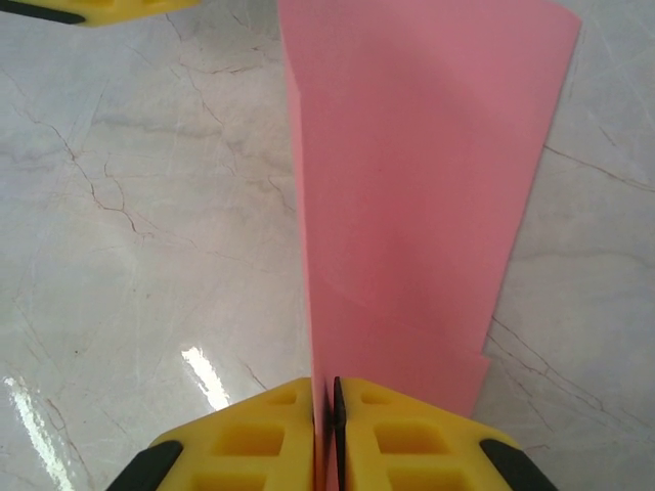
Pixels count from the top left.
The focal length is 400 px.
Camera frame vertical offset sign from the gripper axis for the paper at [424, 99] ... up
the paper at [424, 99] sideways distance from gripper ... 0.03 m to the right
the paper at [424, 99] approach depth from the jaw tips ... 0.06 m
